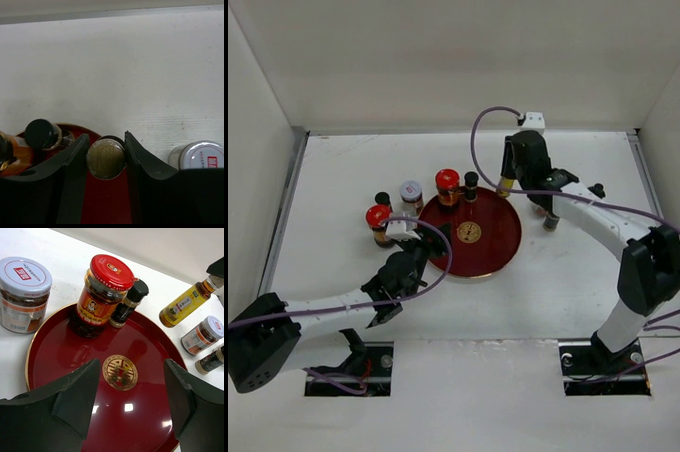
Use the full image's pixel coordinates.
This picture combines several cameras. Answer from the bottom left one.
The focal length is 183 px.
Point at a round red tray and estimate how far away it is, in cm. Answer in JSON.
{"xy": [145, 429], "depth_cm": 29.8}
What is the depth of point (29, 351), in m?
0.248
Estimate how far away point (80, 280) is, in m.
0.412
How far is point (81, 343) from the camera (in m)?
0.322
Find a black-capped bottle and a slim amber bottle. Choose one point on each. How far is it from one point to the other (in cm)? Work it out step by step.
Black-capped bottle: at (129, 305), depth ≈ 33.7 cm
Slim amber bottle: at (184, 303), depth ≈ 33.6 cm
Gap across the image ≈ 10.4 cm
Depth gap = 33.7 − 33.6 = 0.1 cm
Straight-line distance = √(gap across the image² + depth gap²) = √(10.4² + 0.1²) = 10.4 cm
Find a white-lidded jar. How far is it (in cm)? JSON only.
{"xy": [22, 293], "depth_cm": 21.7}
